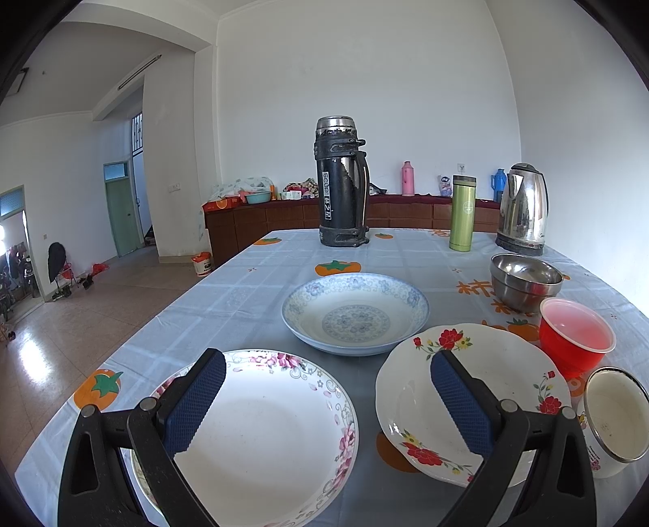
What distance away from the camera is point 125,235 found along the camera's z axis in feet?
13.757

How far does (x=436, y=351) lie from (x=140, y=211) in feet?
20.657

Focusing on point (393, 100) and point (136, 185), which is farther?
point (136, 185)

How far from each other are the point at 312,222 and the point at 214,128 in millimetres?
1899

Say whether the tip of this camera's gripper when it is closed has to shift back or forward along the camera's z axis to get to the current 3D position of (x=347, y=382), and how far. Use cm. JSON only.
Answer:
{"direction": "forward", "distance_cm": 8.6}

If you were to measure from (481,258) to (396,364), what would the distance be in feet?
1.443

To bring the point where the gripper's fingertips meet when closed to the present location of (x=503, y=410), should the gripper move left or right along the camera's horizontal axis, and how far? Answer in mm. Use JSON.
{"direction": "right", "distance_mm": 59}

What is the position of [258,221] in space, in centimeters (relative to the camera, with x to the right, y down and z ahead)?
(-70.0, -58.7, 246.3)

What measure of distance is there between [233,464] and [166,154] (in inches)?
158.11

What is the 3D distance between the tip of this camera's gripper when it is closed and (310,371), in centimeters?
8.2

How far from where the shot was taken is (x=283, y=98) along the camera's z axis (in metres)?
2.280

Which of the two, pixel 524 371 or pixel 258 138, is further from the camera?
pixel 258 138

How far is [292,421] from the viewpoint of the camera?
0.176 metres

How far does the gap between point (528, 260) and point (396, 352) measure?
315mm

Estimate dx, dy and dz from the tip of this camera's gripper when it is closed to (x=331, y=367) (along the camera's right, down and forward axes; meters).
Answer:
(0.004, 0.054, 0.107)

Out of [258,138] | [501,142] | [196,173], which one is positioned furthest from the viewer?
[196,173]

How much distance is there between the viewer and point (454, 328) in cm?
23.0

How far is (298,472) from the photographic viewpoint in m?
0.132

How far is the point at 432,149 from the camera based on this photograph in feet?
7.193

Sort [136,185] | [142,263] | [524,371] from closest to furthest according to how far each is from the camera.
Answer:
[524,371]
[142,263]
[136,185]

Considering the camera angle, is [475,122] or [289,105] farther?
[289,105]

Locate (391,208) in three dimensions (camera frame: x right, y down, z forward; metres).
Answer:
(0.594, -0.646, 2.177)

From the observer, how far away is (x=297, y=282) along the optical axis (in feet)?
1.429

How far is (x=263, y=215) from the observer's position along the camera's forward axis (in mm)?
2429

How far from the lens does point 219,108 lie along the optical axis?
2434mm

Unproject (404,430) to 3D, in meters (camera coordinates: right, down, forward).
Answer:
(0.053, 0.103, 0.142)

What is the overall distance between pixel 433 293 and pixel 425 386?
20.3 cm
